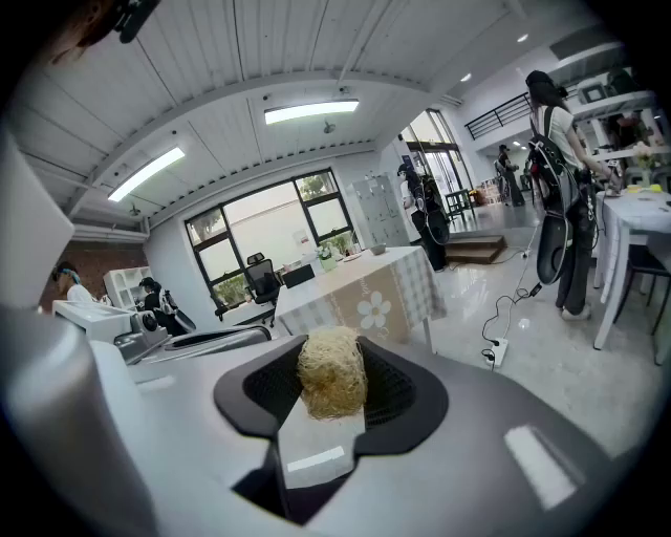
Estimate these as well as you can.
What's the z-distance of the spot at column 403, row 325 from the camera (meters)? 0.77 m
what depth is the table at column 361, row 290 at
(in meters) 0.69 m
